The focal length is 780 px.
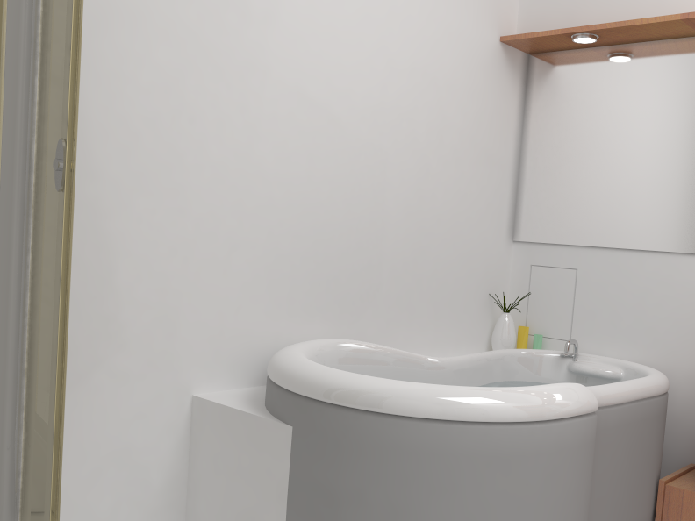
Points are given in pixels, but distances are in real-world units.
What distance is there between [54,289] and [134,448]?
2.63ft

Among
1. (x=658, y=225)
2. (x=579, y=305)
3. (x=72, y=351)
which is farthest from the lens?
(x=579, y=305)

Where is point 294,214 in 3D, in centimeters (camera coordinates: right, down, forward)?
(-18, -16, 267)

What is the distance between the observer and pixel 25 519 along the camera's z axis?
174 cm

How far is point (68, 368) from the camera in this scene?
6.89ft

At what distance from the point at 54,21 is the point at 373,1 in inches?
58.1

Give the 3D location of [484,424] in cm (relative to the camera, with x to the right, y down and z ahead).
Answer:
(34, 41, 192)

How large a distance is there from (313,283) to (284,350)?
426 millimetres

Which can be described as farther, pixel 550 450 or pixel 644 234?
pixel 644 234

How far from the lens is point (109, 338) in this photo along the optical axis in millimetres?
2183

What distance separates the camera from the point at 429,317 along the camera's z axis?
329cm

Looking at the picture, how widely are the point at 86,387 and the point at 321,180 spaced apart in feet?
3.54

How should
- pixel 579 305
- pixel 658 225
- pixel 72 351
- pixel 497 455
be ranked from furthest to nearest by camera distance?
pixel 579 305, pixel 658 225, pixel 72 351, pixel 497 455

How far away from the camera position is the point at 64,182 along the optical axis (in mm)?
1613

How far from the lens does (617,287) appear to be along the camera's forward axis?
11.1 feet

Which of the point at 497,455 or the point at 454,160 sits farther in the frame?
the point at 454,160

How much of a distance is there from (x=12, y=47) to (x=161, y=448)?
47.3 inches

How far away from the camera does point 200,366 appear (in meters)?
2.42

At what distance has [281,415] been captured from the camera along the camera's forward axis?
2.16 meters

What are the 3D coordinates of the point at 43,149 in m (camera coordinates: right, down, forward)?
(-0.65, -0.24, 1.70)

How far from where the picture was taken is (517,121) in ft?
12.1

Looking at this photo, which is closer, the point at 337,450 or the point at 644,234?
the point at 337,450

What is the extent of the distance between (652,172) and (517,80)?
2.53 feet
